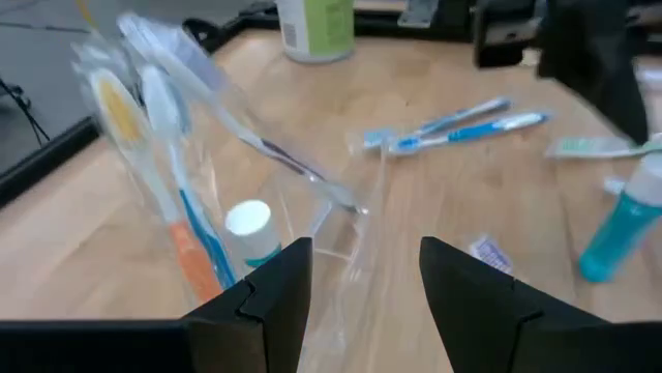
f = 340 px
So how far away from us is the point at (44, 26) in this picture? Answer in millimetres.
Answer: 3212 millimetres
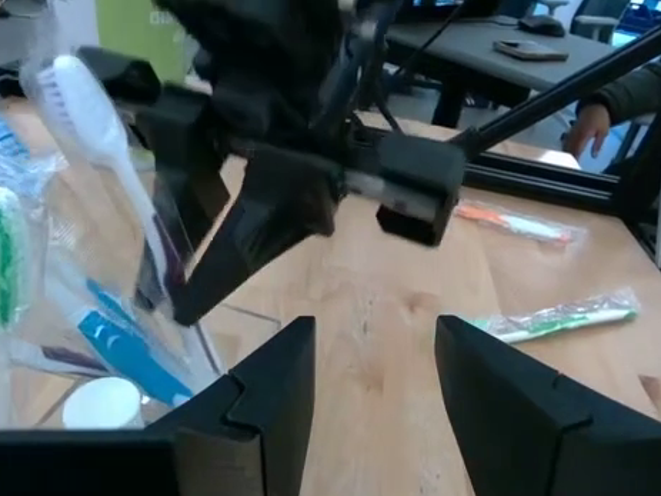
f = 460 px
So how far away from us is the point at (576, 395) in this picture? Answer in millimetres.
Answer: 67 millimetres
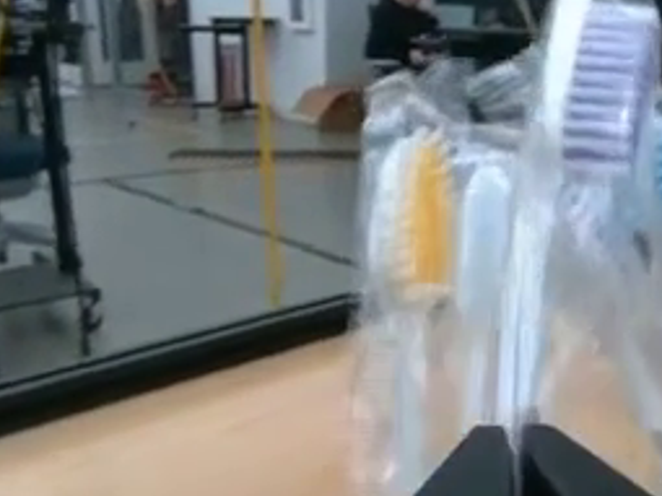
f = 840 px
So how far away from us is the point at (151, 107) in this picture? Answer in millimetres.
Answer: 5750 millimetres
